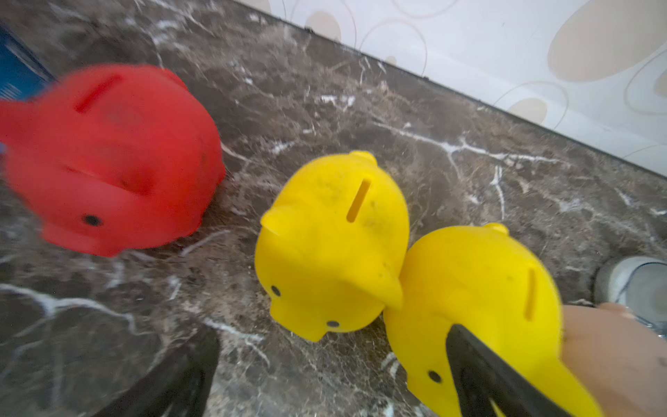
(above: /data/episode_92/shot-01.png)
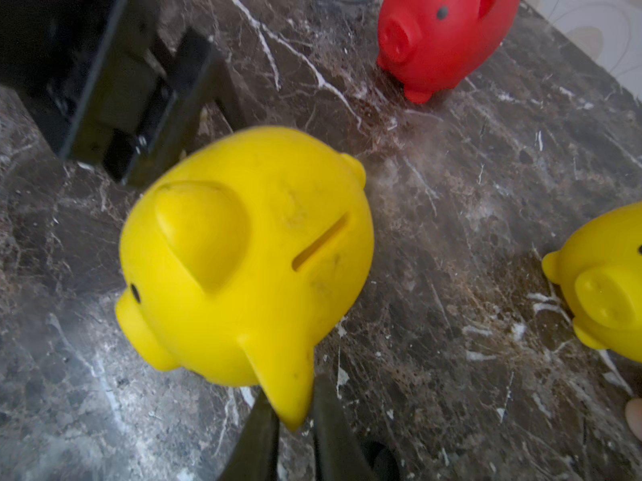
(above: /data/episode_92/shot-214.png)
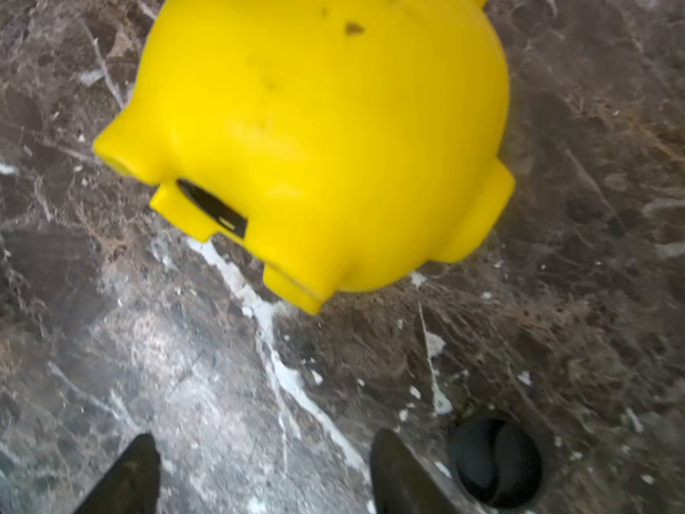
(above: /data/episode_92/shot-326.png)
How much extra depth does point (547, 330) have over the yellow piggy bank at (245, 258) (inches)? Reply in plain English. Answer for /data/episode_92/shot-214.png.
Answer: Depth difference is 6.1 inches.
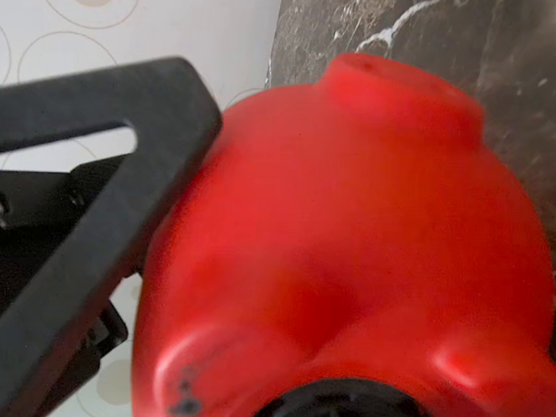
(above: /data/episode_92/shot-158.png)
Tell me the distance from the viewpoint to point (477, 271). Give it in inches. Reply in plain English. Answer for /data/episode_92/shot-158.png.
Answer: Close to 3.0 inches.
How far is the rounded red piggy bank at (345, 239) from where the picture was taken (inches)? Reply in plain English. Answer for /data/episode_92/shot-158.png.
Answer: About 2.9 inches from the camera.
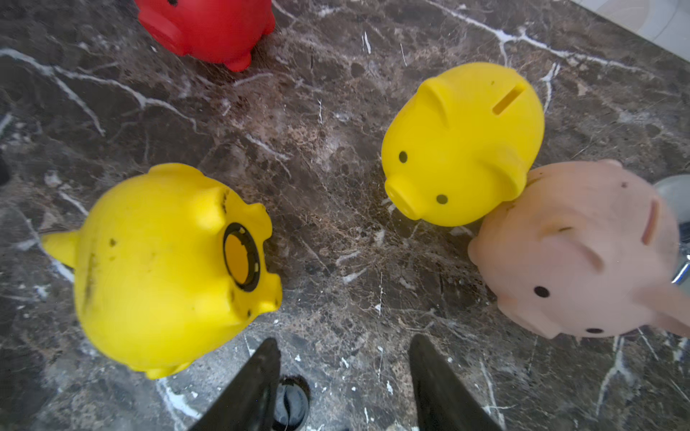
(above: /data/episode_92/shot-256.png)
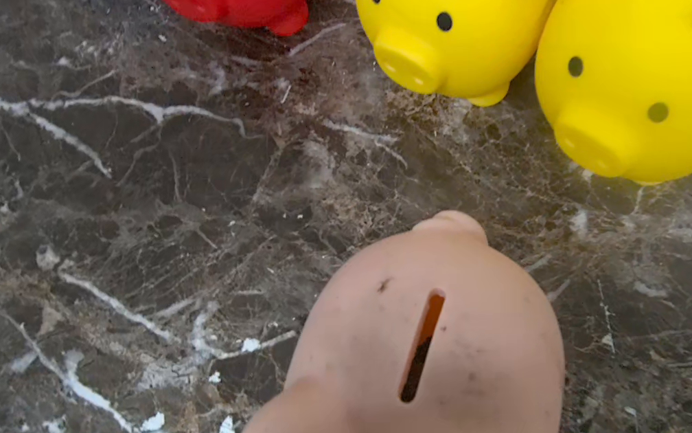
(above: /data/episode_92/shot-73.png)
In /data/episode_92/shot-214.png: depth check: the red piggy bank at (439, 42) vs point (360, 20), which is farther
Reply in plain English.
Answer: Probably point (360, 20).
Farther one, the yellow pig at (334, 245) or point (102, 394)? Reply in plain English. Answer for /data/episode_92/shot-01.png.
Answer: Point (102, 394), by depth.
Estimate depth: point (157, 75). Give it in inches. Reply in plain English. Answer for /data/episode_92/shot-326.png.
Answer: It's roughly 3.4 inches from the lens.
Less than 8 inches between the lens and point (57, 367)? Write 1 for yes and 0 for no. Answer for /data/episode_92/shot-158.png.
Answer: 1
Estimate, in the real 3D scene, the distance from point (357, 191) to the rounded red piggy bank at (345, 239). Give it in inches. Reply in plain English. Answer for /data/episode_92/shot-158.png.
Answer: Approximately 0.3 inches.
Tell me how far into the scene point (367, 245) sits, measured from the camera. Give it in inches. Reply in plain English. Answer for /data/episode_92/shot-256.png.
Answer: 8.9 inches or so.
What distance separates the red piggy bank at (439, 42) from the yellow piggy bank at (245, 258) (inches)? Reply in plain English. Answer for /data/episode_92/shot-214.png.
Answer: I'd say 9.6 inches.
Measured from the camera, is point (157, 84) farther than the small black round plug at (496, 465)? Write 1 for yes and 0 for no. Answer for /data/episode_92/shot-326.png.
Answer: 0
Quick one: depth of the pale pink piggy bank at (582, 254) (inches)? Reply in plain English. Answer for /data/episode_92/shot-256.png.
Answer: That's 5.2 inches.
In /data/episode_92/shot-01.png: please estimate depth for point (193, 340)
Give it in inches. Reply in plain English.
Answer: Approximately 3.3 inches.
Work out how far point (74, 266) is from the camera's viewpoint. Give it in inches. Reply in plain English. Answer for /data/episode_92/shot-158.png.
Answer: I'd estimate 3.3 inches.
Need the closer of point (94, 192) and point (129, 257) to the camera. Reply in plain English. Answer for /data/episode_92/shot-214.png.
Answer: Going with point (129, 257).
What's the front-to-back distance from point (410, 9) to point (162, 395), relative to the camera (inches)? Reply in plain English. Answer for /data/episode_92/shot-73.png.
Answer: 1.7 inches behind.
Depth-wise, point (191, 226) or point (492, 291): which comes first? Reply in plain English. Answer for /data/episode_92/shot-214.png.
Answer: Point (191, 226) is closer.
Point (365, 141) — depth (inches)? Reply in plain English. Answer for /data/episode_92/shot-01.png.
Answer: Depth: 10.9 inches.
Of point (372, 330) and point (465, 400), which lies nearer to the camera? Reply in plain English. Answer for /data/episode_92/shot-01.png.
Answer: Closer: point (465, 400)
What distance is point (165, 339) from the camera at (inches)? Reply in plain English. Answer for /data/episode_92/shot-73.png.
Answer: It's 10.4 inches away.
